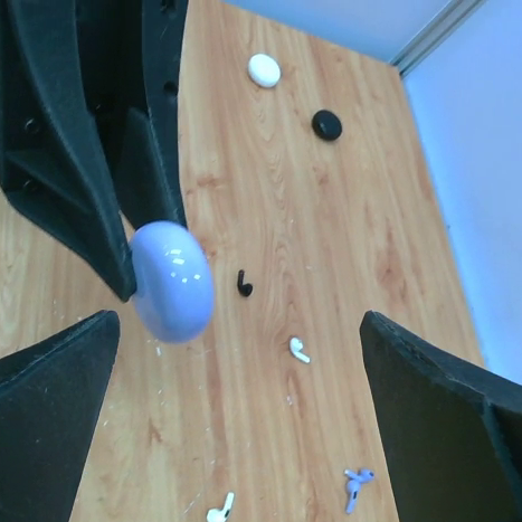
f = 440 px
Operator: To push the lavender earbud at (353,485) closer to the white earbud at (217,516), which way in the camera image should the gripper shove it, right or left?
Robot: Left.
Operator: If the white earbud at (217,516) slid into the lavender earbud at (353,485), which way would the lavender earbud at (353,485) get knocked from the camera's view, left or right?
Robot: Right.
